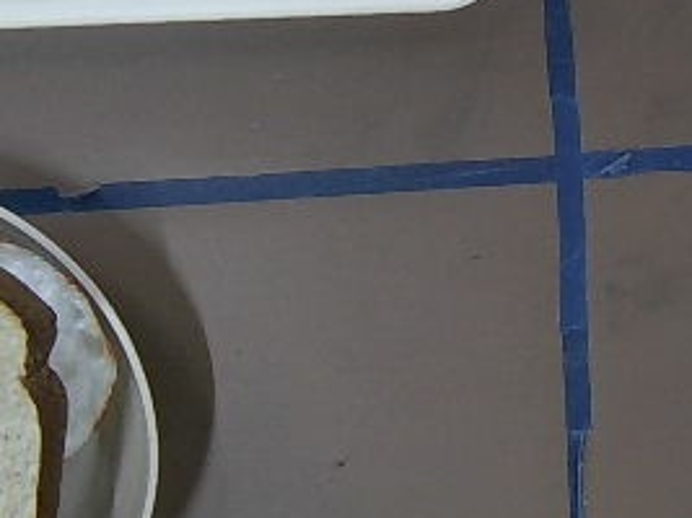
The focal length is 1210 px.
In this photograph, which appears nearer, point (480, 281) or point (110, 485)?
point (480, 281)

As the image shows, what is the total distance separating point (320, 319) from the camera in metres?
0.464

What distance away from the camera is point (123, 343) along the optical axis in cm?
44.6

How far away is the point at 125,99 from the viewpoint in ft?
1.511

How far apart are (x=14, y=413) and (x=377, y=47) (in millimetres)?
182

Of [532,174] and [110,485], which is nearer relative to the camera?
[532,174]

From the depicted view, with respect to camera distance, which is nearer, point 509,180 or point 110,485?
point 509,180

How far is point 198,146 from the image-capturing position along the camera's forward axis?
460 mm

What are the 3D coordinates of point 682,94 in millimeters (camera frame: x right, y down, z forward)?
(124, -61, 435)

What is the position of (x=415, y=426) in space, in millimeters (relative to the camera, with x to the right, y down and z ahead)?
(27, 65, 466)

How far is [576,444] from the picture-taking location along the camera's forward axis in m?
0.460

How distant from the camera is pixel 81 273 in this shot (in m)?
0.450

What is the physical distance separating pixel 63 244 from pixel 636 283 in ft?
0.712

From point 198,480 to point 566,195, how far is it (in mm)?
181

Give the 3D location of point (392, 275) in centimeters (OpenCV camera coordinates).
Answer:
(1.8, 0.6, 45.8)

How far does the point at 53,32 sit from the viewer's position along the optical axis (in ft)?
1.509

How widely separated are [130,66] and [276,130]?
0.190 ft

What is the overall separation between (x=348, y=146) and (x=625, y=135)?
10.3 centimetres

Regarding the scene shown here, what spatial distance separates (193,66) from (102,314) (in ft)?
0.317

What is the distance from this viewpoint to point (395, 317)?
461mm

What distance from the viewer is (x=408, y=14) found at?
443 mm
